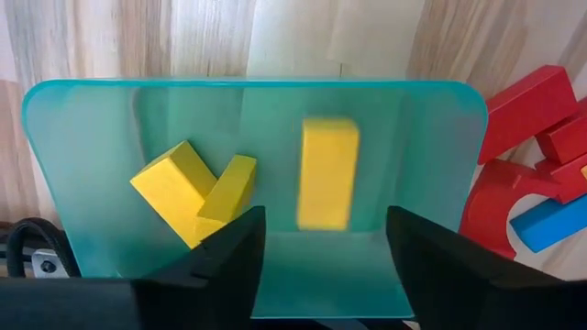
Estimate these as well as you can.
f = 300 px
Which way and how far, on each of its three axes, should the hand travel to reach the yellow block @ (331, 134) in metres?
Right 0.007 metres, up 0.021 metres and forward 0.046 metres.
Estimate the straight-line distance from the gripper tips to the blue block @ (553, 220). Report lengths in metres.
Around 0.185 metres.
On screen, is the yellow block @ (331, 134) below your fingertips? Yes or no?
No.
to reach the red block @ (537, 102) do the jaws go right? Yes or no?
Yes.
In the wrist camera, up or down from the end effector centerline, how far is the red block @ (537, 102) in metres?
Up 0.034 metres.
